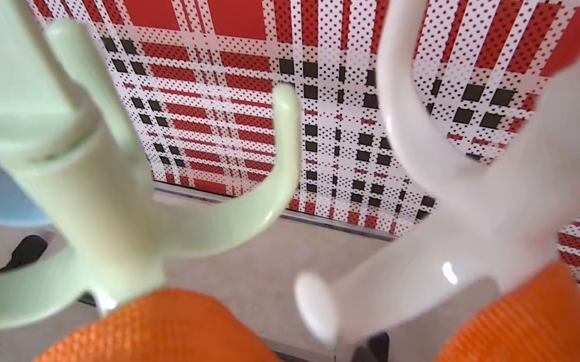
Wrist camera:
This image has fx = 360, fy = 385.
Operator: What's the z-distance of the spot at (515, 82) from the camera in centimeters?
Robot: 38.0
Operator: Estimate depth: the spot at (326, 157). Measure in centimeters.
Robot: 56.0
Operator: How much farther off is the spot at (196, 56) than the spot at (517, 5) in centimeters?
Robot: 15.1
Operator: How far is the spot at (398, 218) from me, looking through this camera in centimeters?
Robot: 61.6
Operator: Estimate depth: the spot at (508, 56). Measure in centimeters.
Robot: 36.1
Operator: Judging from the image, how far is the spot at (517, 5) from the spot at (196, 56) in centimeters?
Robot: 36.2
